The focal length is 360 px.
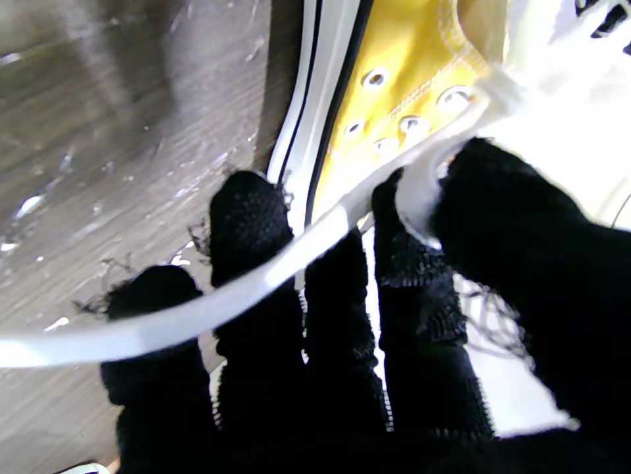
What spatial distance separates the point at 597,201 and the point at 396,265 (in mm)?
770

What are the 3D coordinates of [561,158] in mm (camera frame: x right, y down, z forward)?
(454, -145, 664)

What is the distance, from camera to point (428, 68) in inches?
4.82

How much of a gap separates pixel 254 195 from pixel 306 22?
0.088 metres

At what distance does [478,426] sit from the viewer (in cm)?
8.9

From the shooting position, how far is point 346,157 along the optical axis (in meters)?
0.157

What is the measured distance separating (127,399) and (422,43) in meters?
0.132

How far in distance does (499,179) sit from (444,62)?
7.0cm

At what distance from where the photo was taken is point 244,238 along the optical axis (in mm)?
84

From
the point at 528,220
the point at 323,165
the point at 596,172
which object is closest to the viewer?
the point at 528,220

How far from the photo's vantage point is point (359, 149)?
15.3 centimetres

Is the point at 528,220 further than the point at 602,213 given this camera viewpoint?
No

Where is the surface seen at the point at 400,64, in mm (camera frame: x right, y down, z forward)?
(29, -58, 123)

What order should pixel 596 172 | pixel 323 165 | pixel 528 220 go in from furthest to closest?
pixel 596 172
pixel 323 165
pixel 528 220

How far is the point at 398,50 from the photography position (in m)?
0.119

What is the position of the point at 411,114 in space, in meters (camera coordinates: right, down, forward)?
(0.037, -0.046, 0.138)

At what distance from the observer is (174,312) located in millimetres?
83

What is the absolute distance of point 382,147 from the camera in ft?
0.500

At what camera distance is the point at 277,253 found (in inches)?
3.50

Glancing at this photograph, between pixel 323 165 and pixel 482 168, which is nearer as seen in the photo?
pixel 482 168

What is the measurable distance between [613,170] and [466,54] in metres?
0.750

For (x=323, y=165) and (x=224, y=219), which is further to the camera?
(x=323, y=165)
